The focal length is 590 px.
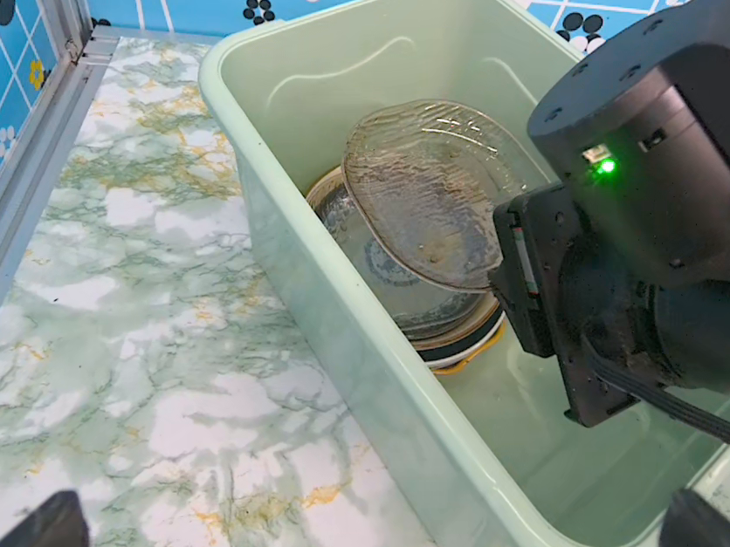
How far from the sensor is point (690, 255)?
0.530 ft

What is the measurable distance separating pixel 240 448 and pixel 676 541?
0.374m

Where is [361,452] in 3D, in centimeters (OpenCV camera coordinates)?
(-0.1, 11.8, 44.7)

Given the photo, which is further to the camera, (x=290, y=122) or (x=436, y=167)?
(x=290, y=122)

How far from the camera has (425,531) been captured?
1.400 ft

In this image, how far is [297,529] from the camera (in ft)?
1.370

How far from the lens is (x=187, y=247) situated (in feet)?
1.700

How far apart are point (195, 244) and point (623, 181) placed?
1.389 feet

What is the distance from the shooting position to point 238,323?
0.488 metres

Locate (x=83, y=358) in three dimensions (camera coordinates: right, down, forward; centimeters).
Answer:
(-21.4, 5.7, 45.7)

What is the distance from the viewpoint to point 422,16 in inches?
18.12

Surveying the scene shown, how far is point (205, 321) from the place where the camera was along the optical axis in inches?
19.05

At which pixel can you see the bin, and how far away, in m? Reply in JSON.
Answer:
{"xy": [313, 78], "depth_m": 0.442}

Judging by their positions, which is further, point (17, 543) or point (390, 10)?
point (390, 10)

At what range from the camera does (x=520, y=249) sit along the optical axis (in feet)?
0.872

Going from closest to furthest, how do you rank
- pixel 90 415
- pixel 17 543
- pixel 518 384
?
pixel 17 543 < pixel 90 415 < pixel 518 384

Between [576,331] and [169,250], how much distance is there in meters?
0.373

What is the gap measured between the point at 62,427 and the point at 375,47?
353 mm
